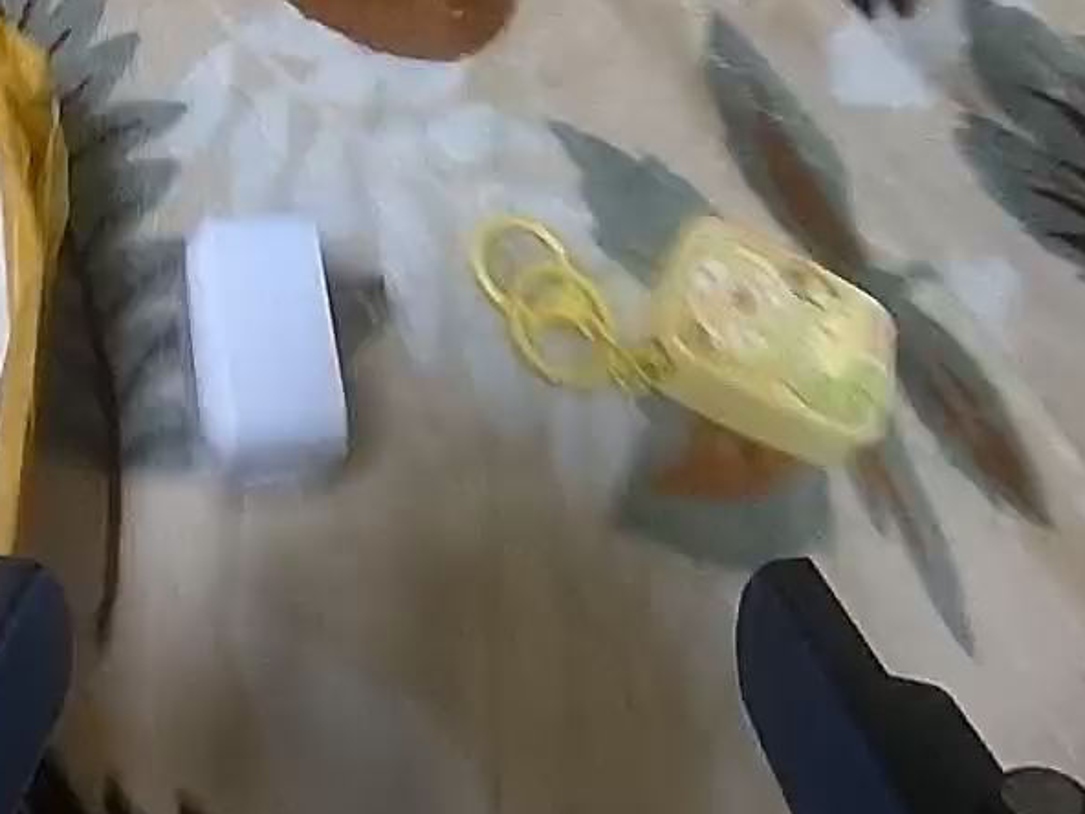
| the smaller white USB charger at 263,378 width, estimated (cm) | 3 |
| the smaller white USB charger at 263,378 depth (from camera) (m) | 0.21 |
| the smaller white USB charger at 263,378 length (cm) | 5 |
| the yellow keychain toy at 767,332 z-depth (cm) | 26 |
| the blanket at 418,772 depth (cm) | 20 |
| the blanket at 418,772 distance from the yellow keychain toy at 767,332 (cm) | 13 |
